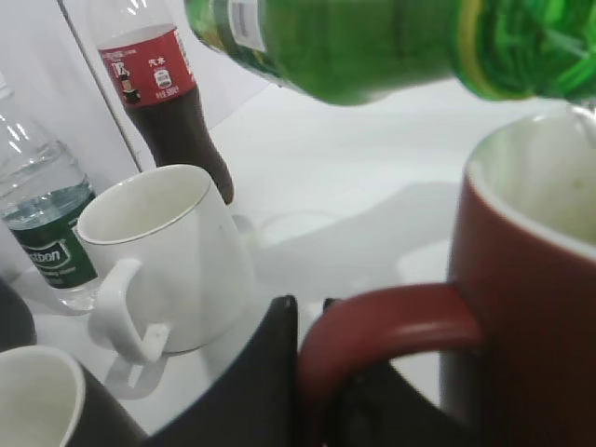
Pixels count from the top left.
When the cup is pulled away from the cola bottle seen at (135, 33), which side of the cup goes first, left or right? -> right
If the cup drifted to the left in the image and the white mug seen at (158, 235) didn't move, would the two get closer horizontally? -> yes
Cutting a taut straight cable from the camera to each object, which object, the cola bottle seen at (135, 33) or the cup, gets the shorter cable? -> the cup
In a depth map from this camera where larger values mean farther, would the cola bottle seen at (135, 33) have a smaller value than the cup? -> no
If this picture were projected onto a screen, which side would the white mug be on for the audience in front: right or left? -> left
